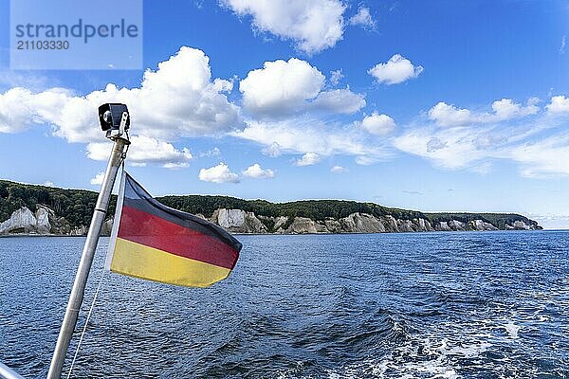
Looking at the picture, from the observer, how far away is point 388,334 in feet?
58.8

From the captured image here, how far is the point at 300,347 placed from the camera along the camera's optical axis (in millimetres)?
16469

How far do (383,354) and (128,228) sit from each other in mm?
13531

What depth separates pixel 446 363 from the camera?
1412 centimetres

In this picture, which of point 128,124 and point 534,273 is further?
point 534,273

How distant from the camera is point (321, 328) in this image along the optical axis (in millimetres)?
19453

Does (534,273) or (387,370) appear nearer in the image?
(387,370)

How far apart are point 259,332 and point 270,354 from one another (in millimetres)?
3751

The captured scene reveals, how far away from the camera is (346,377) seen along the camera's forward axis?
13.2 metres

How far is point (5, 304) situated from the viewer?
27359 millimetres

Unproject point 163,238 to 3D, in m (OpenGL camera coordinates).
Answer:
(-1.27, -0.51, -4.36)

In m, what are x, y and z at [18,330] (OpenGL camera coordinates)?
(-13.03, -6.90, -20.38)

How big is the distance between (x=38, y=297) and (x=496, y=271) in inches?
1578

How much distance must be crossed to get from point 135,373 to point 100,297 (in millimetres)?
17314

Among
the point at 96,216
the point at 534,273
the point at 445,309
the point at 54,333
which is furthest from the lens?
the point at 534,273

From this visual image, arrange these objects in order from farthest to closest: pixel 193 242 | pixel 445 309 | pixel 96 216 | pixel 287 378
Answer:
pixel 445 309 > pixel 287 378 > pixel 193 242 > pixel 96 216

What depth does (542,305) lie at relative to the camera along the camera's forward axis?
2356 centimetres

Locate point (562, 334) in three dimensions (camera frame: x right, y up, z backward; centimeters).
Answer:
(1154, -604, -1725)

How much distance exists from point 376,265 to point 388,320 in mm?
29904

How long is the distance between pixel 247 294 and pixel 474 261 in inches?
1352

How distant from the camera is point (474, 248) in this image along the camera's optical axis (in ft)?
262

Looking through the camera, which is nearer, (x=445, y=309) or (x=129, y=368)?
(x=129, y=368)

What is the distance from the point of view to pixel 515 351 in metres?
15.1
